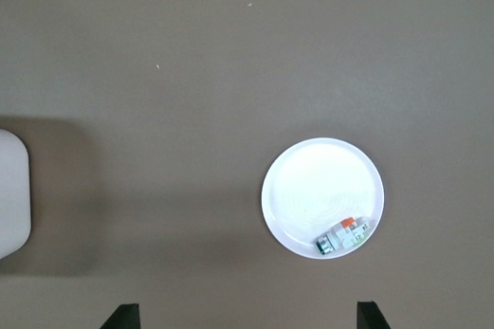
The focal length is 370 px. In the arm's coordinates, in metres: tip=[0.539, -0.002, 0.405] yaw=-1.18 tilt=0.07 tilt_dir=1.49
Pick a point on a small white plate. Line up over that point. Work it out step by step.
Small white plate: pixel (322, 181)
Going straight down, the gripper lands at: (279, 191)
Error right in the picture ≈ 0.068 m
Error up in the picture ≈ 0.015 m
Picture right, in the arm's axes = (cos(yaw), sin(yaw)) = (cos(-1.18), sin(-1.18)) = (0.381, -0.925)
Picture up, in the arm's axes = (-sin(yaw), cos(yaw)) = (0.925, 0.381)
Move = error right × picture right + error up × picture up = 0.068 × (0.381, -0.925) + 0.015 × (0.925, 0.381) = (0.040, -0.057) m
New position = tip + move = (0.539, -0.002) + (0.040, -0.057) = (0.579, -0.059) m
Length of the move = √(0.040² + (-0.057)²) = 0.070 m
Lined up before the move (within 0.02 m)? 0.070 ≥ 0.02, so no
